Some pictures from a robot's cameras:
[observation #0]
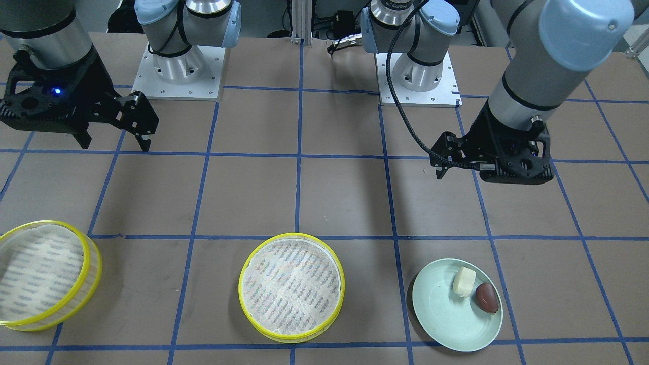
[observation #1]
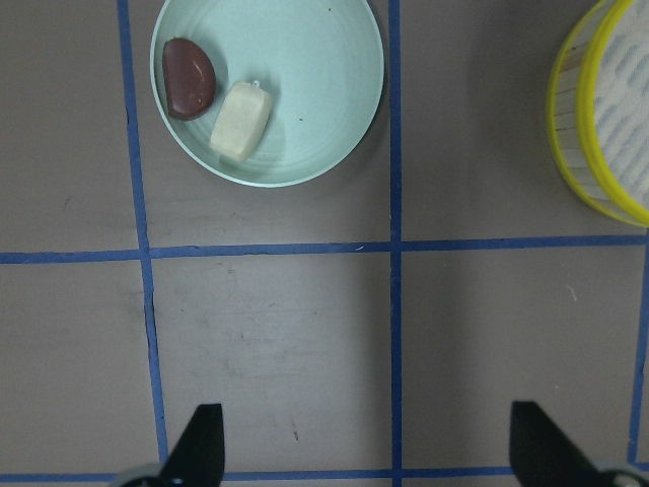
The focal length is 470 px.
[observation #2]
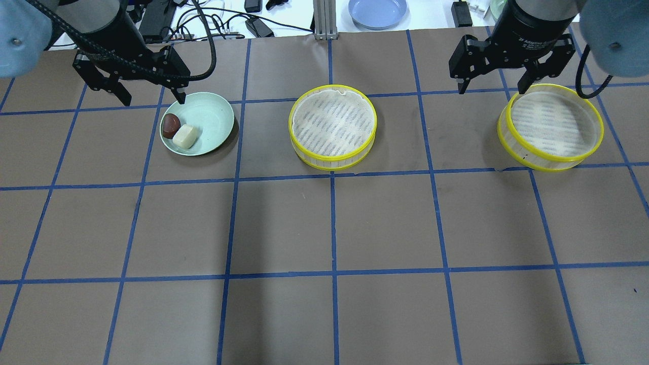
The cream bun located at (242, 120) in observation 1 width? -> 3.9 cm.
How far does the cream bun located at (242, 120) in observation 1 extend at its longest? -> 7.1 cm.
